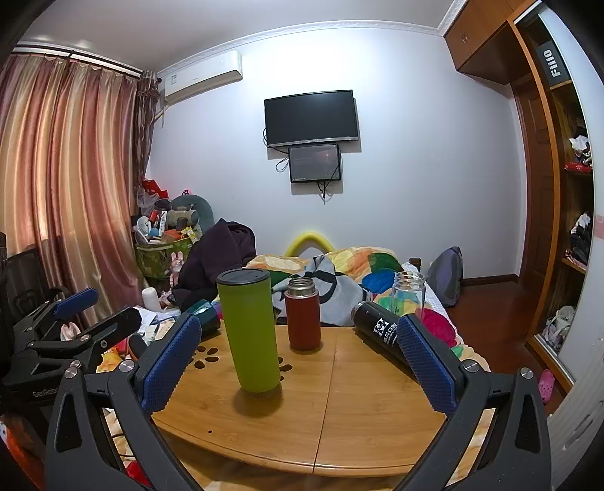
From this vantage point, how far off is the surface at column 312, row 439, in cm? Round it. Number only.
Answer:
21
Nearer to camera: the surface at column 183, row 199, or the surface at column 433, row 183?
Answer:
surface at column 433, row 183
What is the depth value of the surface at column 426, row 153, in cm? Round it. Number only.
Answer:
159
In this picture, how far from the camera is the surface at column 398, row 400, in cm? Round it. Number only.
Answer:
25
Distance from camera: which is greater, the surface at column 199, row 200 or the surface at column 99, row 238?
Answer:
surface at column 199, row 200
